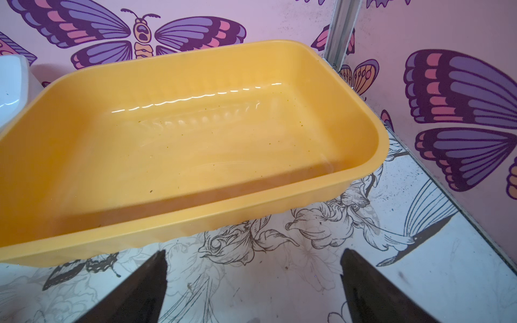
Q1. is it lined up with the yellow tray at x=181, y=145 within 4 cm or not
Reply YES or NO.
A1. NO

Q2. Tell me the along-axis distance from the gripper's tips to the yellow tray at x=181, y=145. Answer in centimeters. Roughly is fine.
A2. Roughly 17 cm ahead of the tips.

